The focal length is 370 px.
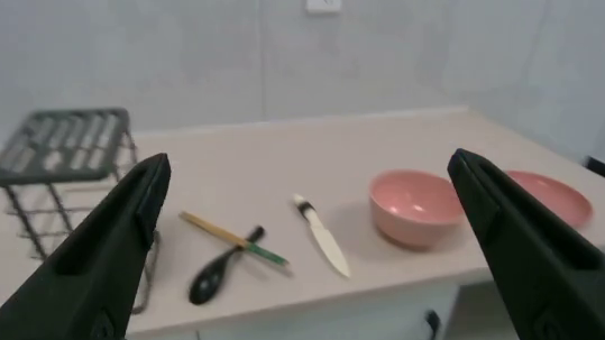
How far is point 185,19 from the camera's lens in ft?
2.620

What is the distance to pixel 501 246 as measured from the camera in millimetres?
100

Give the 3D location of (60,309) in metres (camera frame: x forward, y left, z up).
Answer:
(0.066, 0.047, -0.027)

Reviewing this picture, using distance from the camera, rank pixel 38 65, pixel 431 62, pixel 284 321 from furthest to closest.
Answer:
pixel 431 62
pixel 38 65
pixel 284 321

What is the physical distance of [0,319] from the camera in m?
0.064

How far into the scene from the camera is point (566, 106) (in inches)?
51.76

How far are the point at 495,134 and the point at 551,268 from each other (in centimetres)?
104.1

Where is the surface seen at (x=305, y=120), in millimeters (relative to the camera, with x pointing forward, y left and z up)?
(1020, -6, 135)

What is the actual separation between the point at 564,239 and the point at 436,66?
41.98 inches

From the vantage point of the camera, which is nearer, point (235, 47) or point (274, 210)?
point (274, 210)

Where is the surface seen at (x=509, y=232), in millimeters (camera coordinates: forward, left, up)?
(97, -54, -17)

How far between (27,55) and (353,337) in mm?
838

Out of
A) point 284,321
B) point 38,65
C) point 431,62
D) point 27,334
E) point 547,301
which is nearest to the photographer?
point 27,334

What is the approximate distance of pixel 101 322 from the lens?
0.075 metres

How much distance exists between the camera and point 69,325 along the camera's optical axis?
6.3 centimetres

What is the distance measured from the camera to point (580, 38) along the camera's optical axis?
117.0cm

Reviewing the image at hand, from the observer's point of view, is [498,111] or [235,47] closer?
[235,47]

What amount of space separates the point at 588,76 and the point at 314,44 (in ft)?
3.253

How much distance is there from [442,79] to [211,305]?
3.072 feet

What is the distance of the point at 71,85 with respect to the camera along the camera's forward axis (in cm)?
79.3

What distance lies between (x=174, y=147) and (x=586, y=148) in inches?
59.50

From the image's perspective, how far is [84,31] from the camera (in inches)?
29.55
